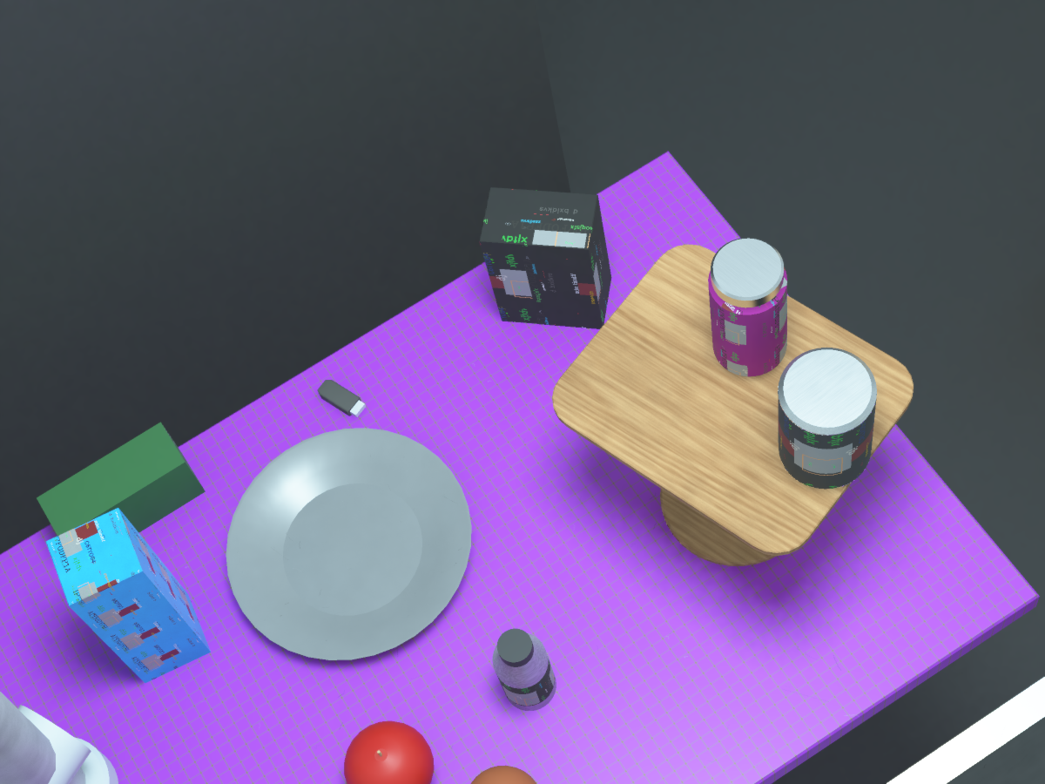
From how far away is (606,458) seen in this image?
5.791 ft

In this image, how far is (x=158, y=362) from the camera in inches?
87.51

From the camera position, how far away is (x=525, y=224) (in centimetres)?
171.2

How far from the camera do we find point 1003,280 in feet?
9.062

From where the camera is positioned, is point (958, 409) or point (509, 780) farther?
point (958, 409)

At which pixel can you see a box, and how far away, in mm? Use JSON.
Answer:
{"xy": [127, 596], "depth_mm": 1568}

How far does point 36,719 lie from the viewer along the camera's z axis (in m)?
1.572

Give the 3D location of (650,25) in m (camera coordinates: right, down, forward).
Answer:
(0.209, -0.600, 3.054)

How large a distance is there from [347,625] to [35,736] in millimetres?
330

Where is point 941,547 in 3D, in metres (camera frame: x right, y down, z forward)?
(0.379, 0.140, 1.684)

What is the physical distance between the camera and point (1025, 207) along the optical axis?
281.3 cm

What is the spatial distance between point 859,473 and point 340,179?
0.874 m

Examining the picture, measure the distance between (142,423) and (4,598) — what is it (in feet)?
1.797

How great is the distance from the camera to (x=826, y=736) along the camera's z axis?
63.79 inches

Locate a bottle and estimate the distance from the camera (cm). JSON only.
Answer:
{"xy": [524, 670], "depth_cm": 158.6}

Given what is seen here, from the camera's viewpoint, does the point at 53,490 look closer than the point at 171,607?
No

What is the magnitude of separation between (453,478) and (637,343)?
0.890 feet

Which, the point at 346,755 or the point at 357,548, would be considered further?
the point at 357,548

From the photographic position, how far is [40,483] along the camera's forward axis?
7.478 ft
